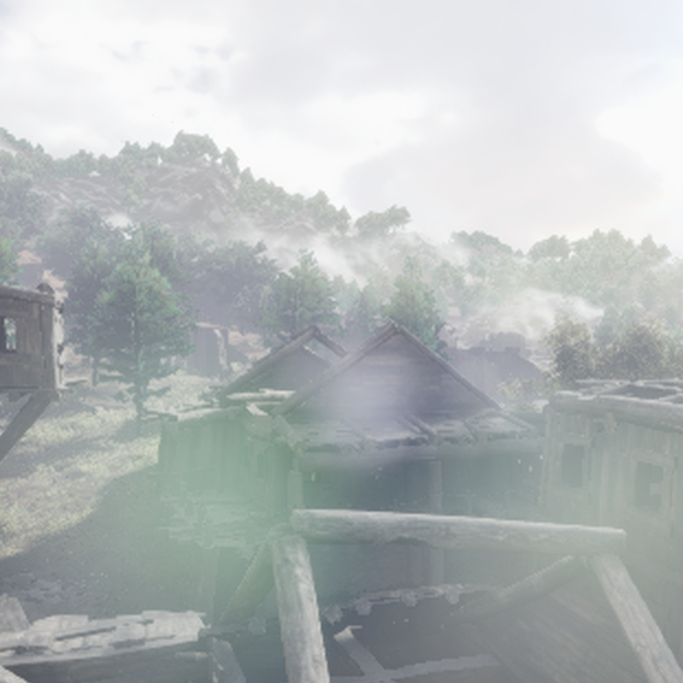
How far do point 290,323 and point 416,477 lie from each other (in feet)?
83.4

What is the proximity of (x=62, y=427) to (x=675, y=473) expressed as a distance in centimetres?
3535

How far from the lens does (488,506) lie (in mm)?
23610

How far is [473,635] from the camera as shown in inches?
522

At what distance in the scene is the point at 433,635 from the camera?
14353 millimetres

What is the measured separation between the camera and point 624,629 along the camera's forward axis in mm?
9257

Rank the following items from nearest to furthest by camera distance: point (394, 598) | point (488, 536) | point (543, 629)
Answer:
point (488, 536) → point (543, 629) → point (394, 598)

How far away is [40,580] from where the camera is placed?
77.5 feet

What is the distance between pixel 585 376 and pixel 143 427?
25.3m

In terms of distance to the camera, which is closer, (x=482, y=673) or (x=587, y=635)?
(x=587, y=635)

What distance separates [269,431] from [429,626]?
10.1m

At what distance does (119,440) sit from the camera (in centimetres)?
3866

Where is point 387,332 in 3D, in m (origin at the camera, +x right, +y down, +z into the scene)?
(1.77, -0.23, 24.49)

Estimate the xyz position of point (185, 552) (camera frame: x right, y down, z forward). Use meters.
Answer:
(-5.17, 7.41, 25.64)

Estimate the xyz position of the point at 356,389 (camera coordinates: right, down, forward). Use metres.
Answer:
(0.70, 1.73, 24.25)

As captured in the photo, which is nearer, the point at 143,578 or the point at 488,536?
the point at 488,536

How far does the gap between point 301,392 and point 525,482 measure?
10.3 m

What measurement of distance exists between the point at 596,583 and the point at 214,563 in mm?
12256

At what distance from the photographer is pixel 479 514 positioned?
22.9m

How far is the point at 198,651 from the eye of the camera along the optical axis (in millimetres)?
13432

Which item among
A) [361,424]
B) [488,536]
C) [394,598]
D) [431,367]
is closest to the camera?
[488,536]

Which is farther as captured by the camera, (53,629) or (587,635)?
(53,629)

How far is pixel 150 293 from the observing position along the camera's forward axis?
39.6 m
